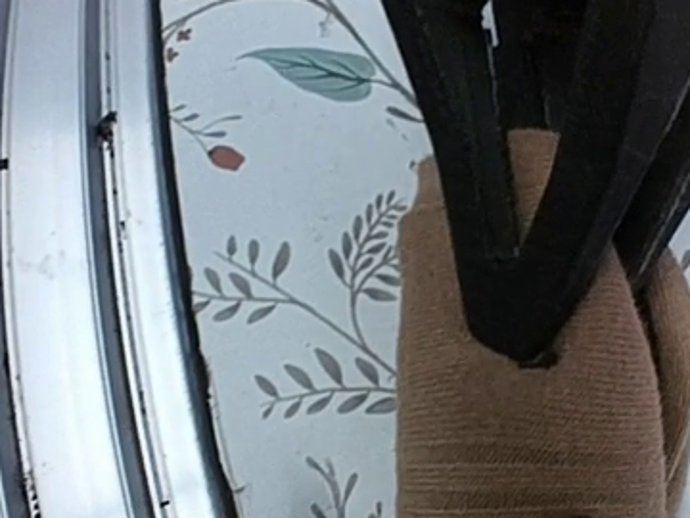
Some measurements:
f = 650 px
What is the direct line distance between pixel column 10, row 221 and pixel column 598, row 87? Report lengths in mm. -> It comes to 132 mm.
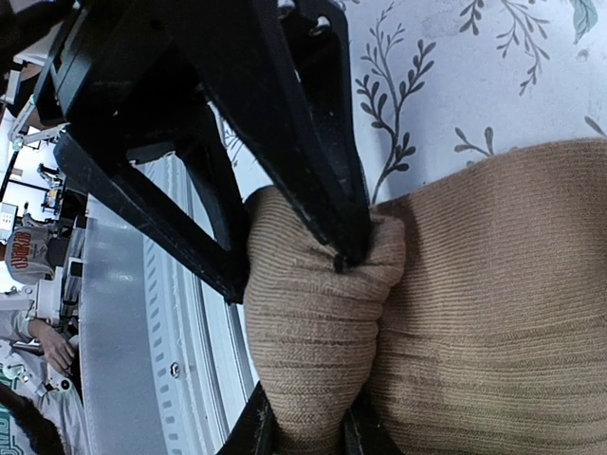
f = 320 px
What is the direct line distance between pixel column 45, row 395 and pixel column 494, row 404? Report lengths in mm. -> It comes to 943 mm.
